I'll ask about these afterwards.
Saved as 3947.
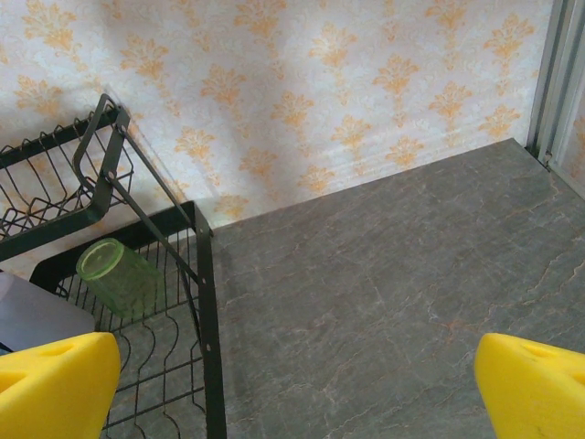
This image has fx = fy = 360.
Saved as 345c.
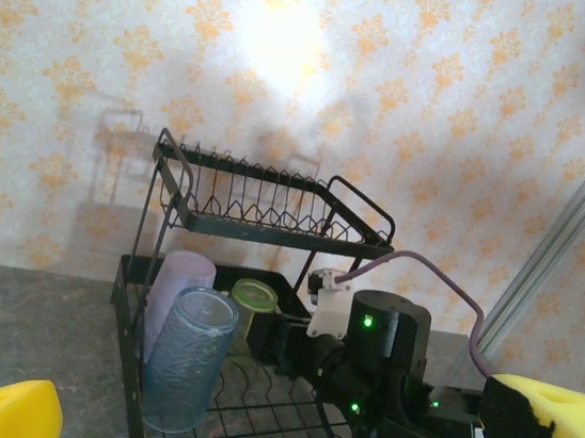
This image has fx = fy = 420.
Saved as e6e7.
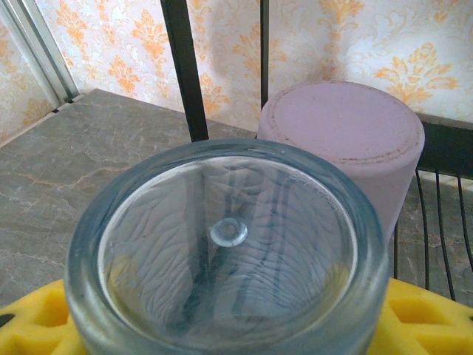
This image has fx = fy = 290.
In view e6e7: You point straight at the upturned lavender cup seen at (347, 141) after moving thirty-seven millimetres right and forty millimetres up.
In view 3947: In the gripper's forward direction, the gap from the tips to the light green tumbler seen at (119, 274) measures three hundred eleven millimetres.
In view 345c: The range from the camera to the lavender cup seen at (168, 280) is four hundred seventy-three millimetres.
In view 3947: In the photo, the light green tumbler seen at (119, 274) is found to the left of the gripper.
